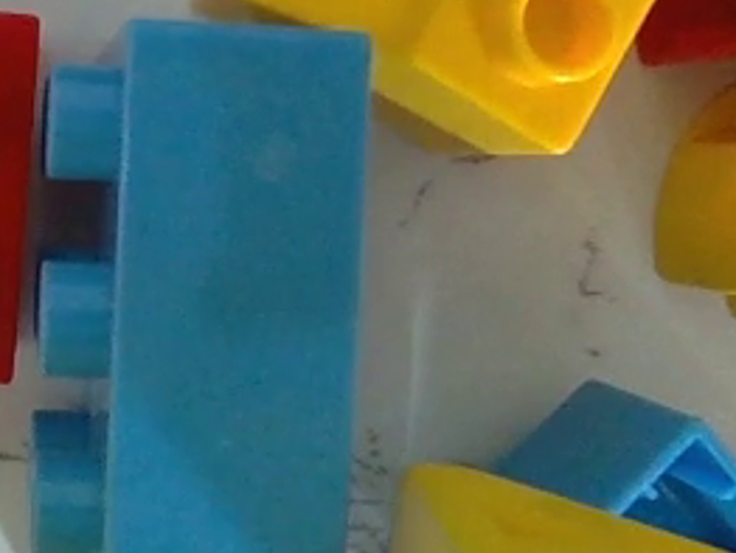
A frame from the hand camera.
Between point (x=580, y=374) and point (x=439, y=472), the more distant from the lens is point (x=580, y=374).
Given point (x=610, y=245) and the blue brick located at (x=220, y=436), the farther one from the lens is point (x=610, y=245).
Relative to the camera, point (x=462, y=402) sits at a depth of 12.5 cm.
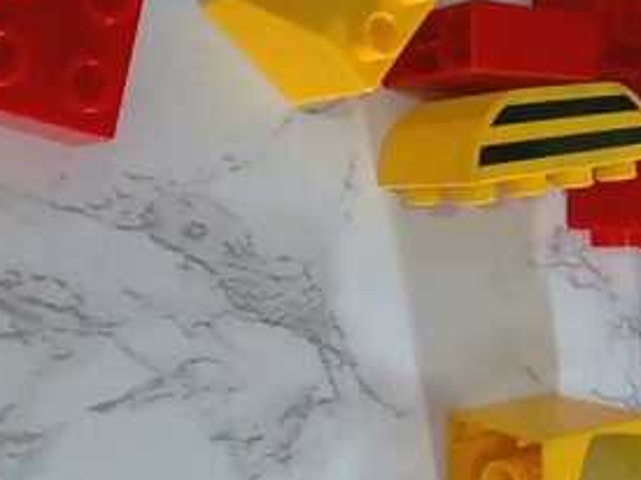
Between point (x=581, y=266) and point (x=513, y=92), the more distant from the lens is point (x=581, y=266).
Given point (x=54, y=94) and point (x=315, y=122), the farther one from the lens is point (x=315, y=122).
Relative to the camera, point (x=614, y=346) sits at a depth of 26.8 cm.
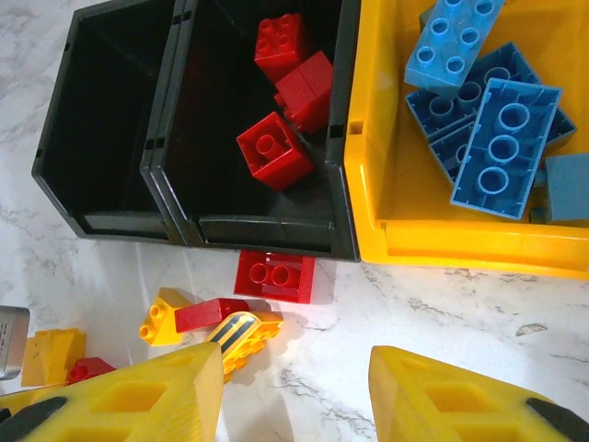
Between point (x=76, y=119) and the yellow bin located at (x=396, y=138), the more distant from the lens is point (x=76, y=119).
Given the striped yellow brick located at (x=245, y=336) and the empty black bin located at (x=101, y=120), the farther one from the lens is the empty black bin.
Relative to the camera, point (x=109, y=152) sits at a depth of 31.8 cm.
